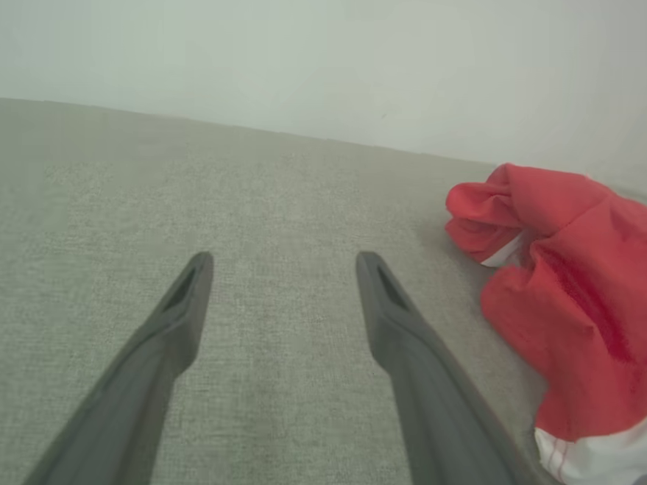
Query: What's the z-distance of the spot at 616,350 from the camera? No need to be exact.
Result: roughly 0.20 meters
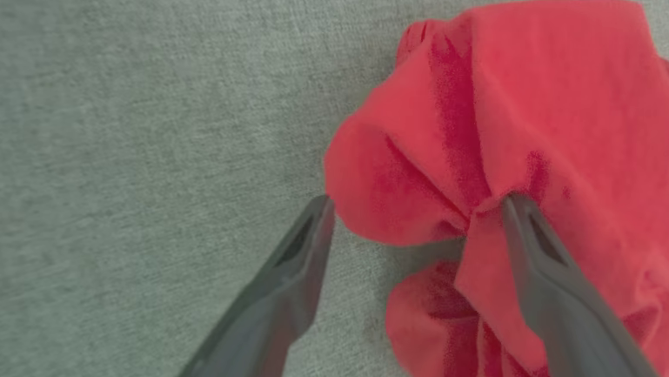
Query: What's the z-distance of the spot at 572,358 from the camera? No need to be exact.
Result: roughly 0.06 meters
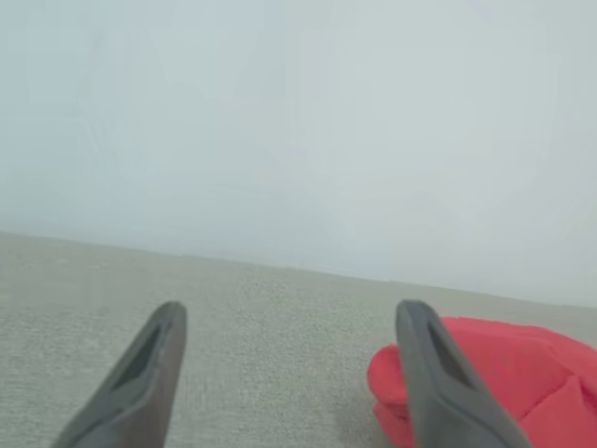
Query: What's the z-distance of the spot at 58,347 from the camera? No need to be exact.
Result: roughly 0.26 meters
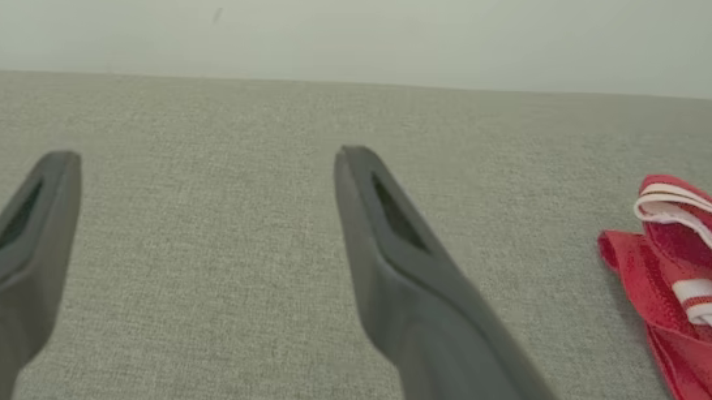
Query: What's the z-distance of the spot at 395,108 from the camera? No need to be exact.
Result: roughly 0.43 meters
